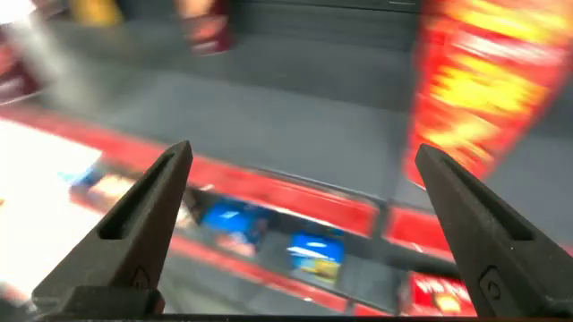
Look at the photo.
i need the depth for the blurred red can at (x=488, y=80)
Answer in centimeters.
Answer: 22.3 cm, roughly.
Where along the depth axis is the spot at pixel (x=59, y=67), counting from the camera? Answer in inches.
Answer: It's about 20.2 in away.
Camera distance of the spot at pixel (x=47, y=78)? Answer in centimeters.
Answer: That's 49.7 cm.
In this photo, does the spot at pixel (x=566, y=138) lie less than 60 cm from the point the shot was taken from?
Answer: yes
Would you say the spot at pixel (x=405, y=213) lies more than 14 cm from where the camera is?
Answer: yes
